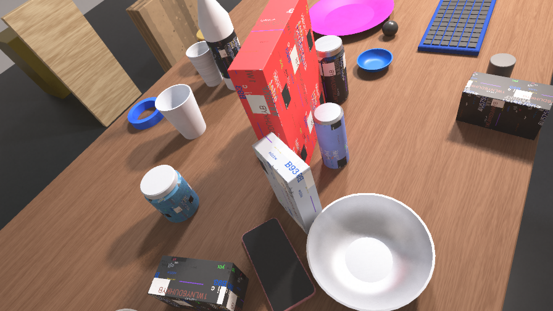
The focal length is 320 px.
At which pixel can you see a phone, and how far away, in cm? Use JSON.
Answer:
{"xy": [278, 266], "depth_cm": 53.0}

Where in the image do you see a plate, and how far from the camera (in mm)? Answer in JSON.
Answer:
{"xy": [348, 15], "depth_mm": 956}

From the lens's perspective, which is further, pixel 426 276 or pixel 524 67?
pixel 524 67

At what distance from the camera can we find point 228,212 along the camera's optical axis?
24.87 inches

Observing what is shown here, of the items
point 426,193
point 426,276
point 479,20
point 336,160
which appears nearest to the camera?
point 426,276

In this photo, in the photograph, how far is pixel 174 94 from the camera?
2.529ft

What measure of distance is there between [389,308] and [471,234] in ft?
0.628

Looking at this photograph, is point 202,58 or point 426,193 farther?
point 202,58

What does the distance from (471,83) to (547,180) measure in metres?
1.207

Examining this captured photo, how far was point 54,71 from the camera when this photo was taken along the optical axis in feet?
6.973

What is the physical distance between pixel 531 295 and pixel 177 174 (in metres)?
1.342

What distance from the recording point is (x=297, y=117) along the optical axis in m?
0.562

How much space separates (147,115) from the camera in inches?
35.76

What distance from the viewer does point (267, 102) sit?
0.465 meters

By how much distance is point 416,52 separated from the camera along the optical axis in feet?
2.574

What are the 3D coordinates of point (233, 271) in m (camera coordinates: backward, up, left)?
(-0.481, -0.174, 0.064)

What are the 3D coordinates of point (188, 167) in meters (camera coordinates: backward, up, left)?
(-0.737, -0.028, 0.202)

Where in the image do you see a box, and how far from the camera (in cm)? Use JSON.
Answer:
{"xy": [281, 76], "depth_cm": 47.6}

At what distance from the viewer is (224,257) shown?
57.3cm

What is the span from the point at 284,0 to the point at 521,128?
464mm
